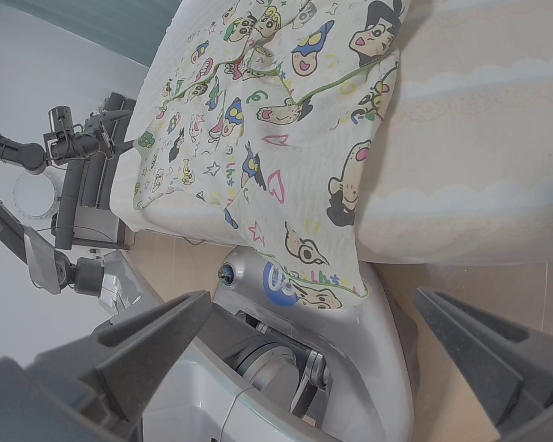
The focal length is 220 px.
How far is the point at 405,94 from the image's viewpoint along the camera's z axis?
0.119m

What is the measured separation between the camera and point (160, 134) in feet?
1.463

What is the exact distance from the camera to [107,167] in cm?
190.9

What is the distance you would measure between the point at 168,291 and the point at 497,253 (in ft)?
5.014

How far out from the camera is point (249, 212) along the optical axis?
217 millimetres

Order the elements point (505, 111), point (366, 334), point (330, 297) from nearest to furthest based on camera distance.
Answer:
point (505, 111) → point (330, 297) → point (366, 334)

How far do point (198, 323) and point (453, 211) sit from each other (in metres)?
0.144

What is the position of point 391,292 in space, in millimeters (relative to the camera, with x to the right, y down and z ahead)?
(275, 182, 494)

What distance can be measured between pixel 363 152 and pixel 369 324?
0.307m

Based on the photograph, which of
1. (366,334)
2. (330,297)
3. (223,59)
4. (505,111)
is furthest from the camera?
(366,334)

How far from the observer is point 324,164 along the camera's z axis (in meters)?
0.136

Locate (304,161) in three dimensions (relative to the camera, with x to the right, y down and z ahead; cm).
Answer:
(1.9, -4.0, 14.6)

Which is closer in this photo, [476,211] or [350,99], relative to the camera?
[476,211]

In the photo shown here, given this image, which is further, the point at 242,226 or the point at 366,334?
the point at 366,334

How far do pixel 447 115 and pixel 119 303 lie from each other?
0.566 m

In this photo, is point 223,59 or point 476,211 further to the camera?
point 223,59

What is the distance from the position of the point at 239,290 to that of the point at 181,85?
0.458m

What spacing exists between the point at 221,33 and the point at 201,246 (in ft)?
3.172

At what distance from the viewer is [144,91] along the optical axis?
2.658 ft

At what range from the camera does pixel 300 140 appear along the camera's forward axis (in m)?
0.160

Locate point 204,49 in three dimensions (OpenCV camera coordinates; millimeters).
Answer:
(-156, -332, 354)

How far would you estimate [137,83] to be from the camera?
1.913 meters

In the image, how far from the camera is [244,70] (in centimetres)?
21.1
